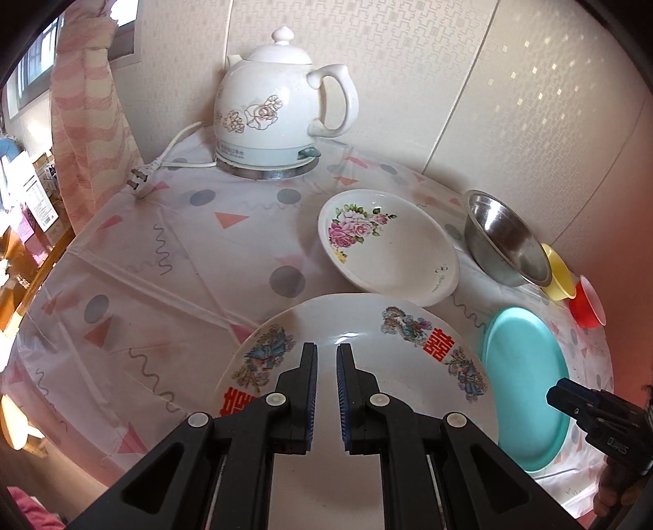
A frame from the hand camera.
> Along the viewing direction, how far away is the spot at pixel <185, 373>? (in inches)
6.0
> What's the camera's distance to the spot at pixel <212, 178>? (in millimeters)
274
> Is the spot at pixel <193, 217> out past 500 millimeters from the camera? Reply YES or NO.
NO
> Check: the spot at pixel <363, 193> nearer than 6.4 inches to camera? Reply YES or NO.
NO
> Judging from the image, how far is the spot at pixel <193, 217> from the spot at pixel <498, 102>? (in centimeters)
47.8
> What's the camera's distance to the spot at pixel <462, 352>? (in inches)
6.7
